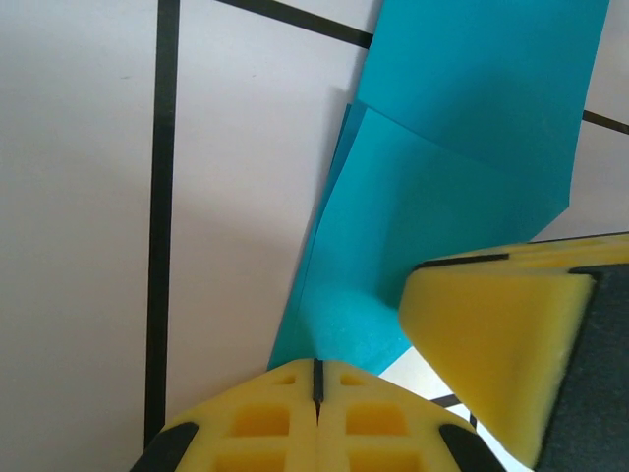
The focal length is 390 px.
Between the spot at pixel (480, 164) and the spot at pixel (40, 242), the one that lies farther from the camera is the spot at pixel (480, 164).
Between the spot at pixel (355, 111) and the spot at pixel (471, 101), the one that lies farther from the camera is the spot at pixel (471, 101).
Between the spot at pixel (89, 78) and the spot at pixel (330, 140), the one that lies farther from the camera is the spot at pixel (330, 140).
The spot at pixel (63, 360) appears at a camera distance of 69 millimeters.
